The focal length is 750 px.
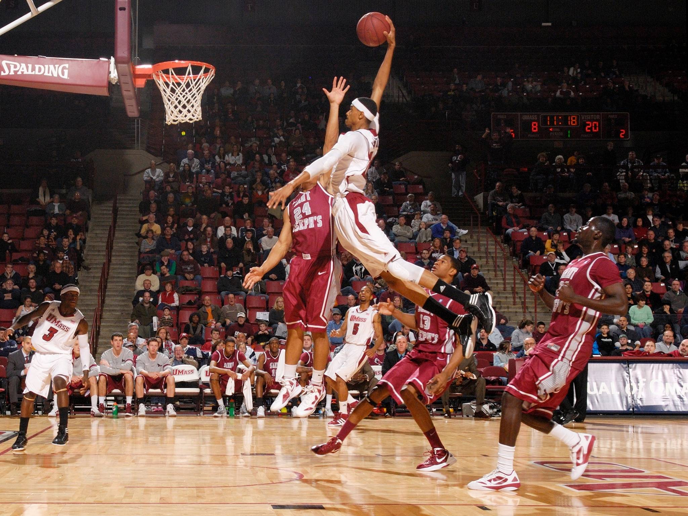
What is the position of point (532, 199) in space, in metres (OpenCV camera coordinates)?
(5.09, -1.58, 20.19)

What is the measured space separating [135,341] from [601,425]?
8.00 metres

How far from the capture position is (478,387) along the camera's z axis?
42.1 ft

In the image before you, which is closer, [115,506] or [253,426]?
[115,506]

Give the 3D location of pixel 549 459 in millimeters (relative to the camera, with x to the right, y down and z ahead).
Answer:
(1978, 1936, 7203)

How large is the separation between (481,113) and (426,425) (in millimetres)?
18342

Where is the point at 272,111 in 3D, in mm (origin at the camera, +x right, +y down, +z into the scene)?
(-2192, -4534, 23078)

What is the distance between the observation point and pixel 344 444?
324 inches

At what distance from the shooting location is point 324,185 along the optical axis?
690 centimetres

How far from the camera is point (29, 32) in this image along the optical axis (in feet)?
79.7

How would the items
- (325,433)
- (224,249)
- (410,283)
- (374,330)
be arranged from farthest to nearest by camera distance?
1. (224,249)
2. (374,330)
3. (325,433)
4. (410,283)

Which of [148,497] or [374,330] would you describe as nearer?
[148,497]

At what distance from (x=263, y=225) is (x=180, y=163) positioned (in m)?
3.81

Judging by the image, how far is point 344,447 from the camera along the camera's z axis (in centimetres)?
793

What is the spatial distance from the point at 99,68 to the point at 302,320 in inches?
149

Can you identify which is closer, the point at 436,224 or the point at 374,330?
the point at 374,330

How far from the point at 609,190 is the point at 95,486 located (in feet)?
56.1

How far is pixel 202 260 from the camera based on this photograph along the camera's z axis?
16234mm

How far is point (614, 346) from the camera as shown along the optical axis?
13.8 m

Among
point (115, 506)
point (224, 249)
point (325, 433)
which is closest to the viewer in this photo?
point (115, 506)

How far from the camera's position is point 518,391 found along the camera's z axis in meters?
5.52

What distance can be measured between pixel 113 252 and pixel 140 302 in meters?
4.25

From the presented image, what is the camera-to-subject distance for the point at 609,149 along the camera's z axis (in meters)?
21.5
